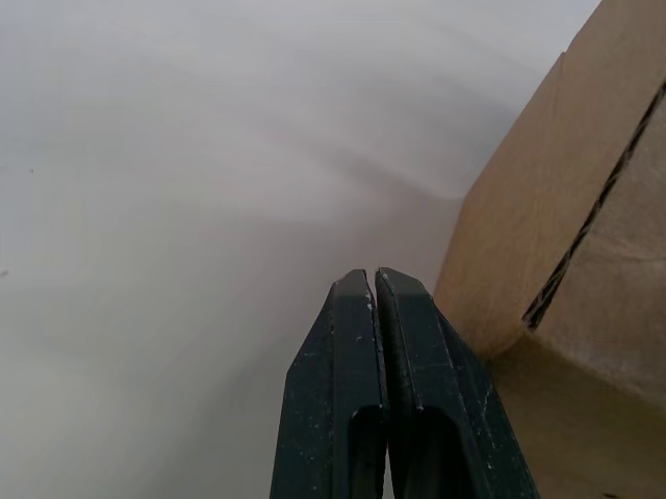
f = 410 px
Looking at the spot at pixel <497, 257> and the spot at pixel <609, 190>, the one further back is the spot at pixel <497, 257>.
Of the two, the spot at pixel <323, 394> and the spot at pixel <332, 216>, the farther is the spot at pixel <332, 216>.
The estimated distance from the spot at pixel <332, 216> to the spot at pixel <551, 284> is nine centimetres.
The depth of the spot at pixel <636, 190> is six centimetres.
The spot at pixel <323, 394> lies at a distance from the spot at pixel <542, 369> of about three centimetres.
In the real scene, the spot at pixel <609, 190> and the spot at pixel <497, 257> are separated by three centimetres, point to point.
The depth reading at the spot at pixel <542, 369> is six centimetres.
